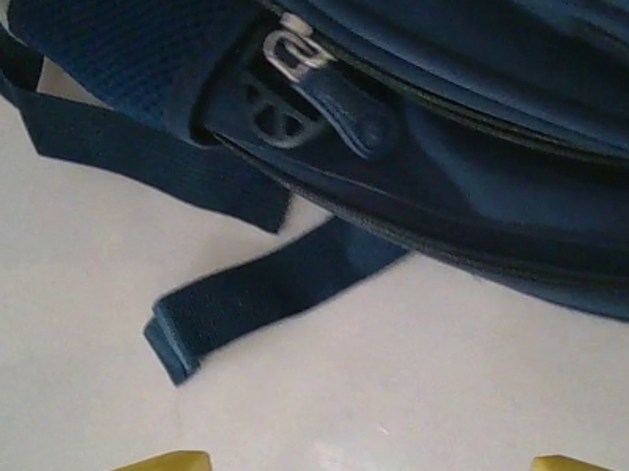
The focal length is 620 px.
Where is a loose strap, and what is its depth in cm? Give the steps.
Location: (256, 296)
Endpoints: (256, 258), (289, 317)
Span in pixels = √((289 - 256)² + (317 - 258)²) = 68 px
Physical span ≈ 2.3 cm
Depth = focal length · physical span / span in pixels = 620 · 2.3 / 68 = 21.0 cm
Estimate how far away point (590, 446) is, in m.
0.172
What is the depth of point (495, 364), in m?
0.183
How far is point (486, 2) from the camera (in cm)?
11.7
